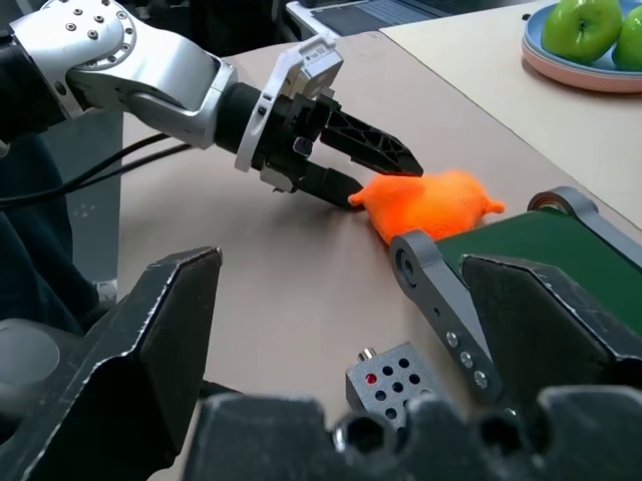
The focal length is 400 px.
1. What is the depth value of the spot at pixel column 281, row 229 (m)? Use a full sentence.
The spot at pixel column 281, row 229 lies at roughly 0.315 m from the camera.
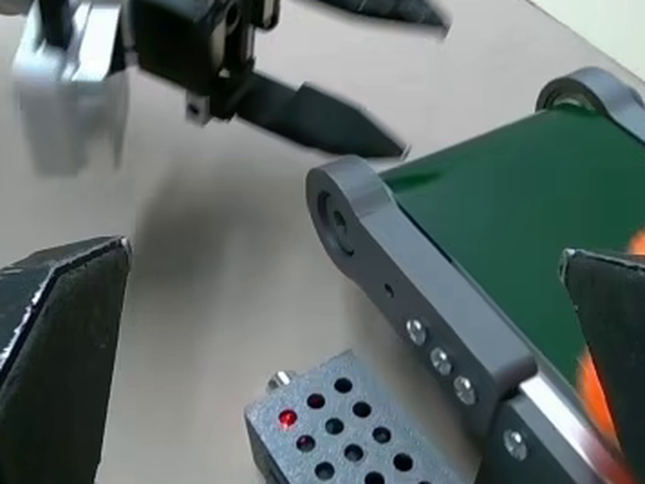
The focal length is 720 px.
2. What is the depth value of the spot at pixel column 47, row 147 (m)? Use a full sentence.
The spot at pixel column 47, row 147 lies at roughly 0.214 m from the camera.
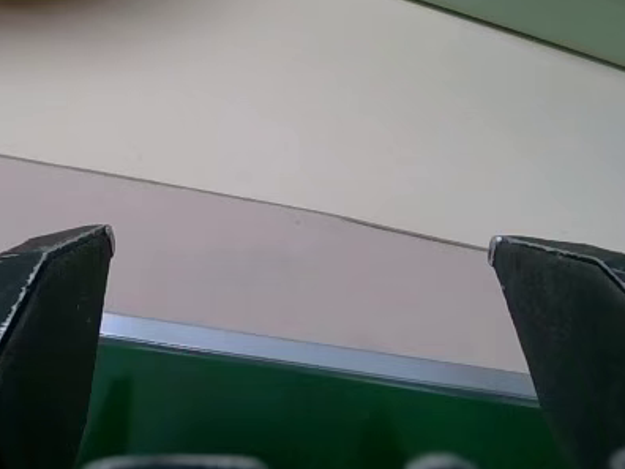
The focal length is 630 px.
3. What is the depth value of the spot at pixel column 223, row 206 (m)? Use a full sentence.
The spot at pixel column 223, row 206 lies at roughly 0.204 m from the camera.
